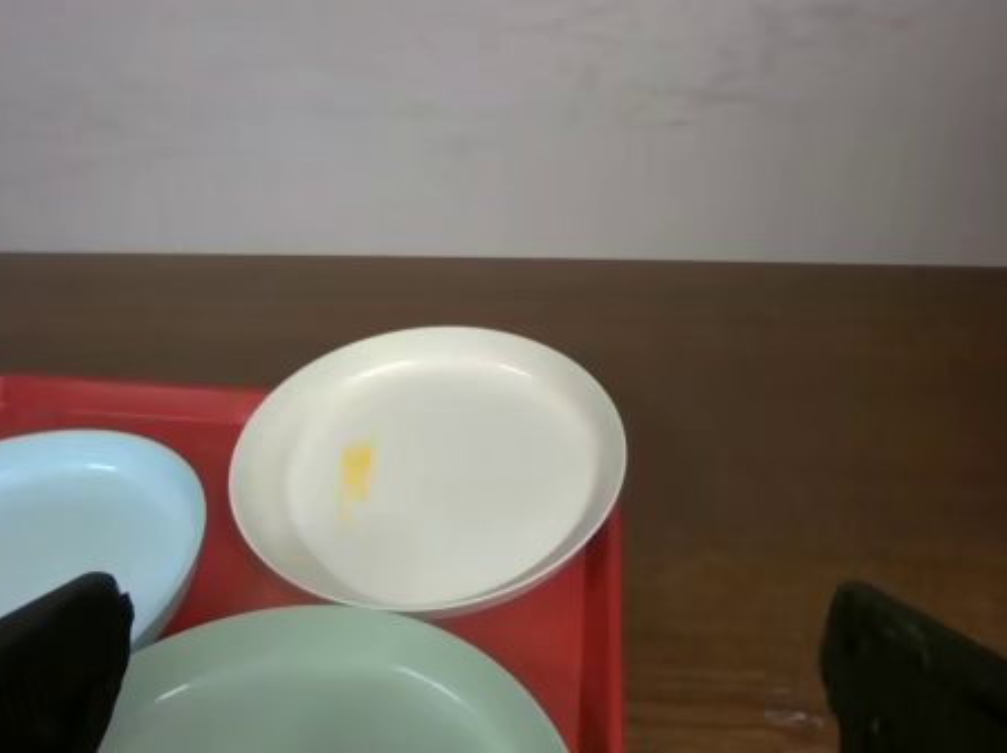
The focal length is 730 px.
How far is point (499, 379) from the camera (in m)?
0.405
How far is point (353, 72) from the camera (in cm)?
56.6
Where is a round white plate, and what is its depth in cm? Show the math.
Location: (429, 453)
Opposite edges: (238, 444), (618, 493)
Apparent size = sqrt((618 - 238)^2 + (493 - 444)^2) = 383 px
True size ≈ 18.3 cm
Depth = focal length * true size / apparent size = 730 * 18.3 / 383 = 34.9 cm
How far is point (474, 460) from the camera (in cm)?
36.7
